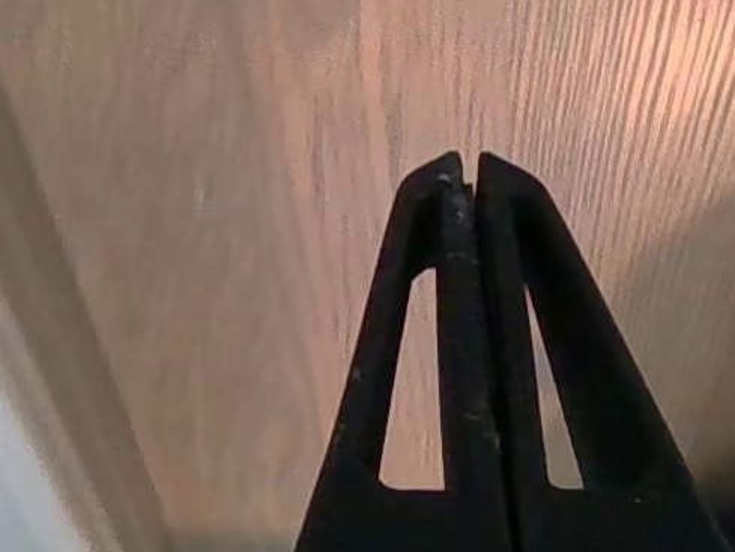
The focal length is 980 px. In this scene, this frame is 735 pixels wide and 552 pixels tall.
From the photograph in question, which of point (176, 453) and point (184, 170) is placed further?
point (176, 453)

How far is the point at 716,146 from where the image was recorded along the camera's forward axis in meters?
0.443

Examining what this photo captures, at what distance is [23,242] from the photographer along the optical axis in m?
0.505

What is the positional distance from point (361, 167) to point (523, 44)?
10.4cm

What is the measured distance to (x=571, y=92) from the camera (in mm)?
432

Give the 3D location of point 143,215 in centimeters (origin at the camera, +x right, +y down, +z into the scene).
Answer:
(-11.8, -3.1, 51.7)

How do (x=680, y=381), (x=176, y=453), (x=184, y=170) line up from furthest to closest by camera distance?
(x=176, y=453) > (x=680, y=381) > (x=184, y=170)

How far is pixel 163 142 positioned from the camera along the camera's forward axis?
18.86 inches

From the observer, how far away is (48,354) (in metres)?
0.546

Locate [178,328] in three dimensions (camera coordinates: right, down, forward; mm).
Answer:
(-112, 31, 584)

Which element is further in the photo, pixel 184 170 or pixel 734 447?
pixel 734 447

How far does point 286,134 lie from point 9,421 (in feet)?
0.740

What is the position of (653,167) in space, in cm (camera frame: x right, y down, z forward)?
(13.2, -5.0, 45.6)

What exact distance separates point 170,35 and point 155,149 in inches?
2.69

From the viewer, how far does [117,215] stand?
519 mm

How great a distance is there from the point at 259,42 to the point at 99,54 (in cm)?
7.4

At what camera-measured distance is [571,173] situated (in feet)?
1.530

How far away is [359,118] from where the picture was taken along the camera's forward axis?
45.6 cm

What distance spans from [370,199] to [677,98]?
0.155 m

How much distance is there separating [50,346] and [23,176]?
102 mm

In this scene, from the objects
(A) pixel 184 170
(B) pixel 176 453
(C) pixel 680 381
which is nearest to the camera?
(A) pixel 184 170

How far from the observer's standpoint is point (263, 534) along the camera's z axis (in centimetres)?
76.4
